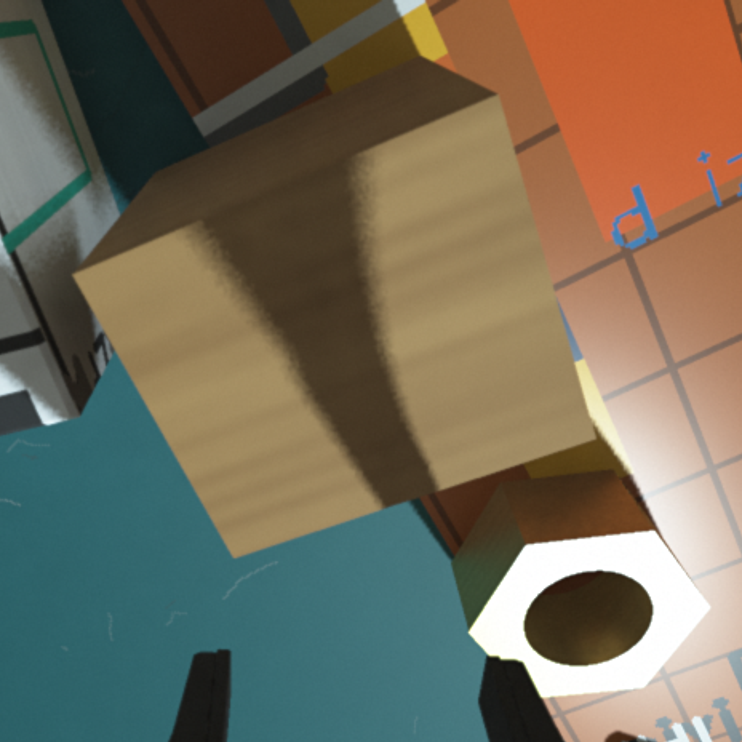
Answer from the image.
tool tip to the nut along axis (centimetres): 5.9
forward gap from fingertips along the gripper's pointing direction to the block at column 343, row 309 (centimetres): 1.4
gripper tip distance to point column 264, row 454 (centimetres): 2.7
